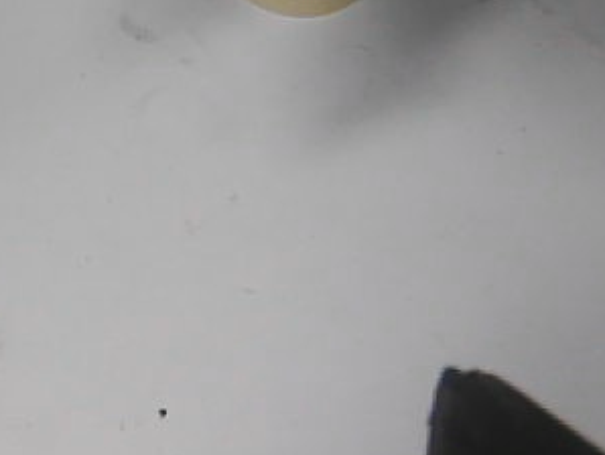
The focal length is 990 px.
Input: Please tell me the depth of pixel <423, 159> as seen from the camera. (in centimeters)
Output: 37.6 cm
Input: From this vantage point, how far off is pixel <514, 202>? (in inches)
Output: 14.8 in
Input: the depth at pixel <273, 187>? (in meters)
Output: 0.359 m
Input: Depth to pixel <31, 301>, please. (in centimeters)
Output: 32.2 cm
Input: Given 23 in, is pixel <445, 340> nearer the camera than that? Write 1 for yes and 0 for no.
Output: 1
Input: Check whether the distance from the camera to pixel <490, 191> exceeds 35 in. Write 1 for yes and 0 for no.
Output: 0
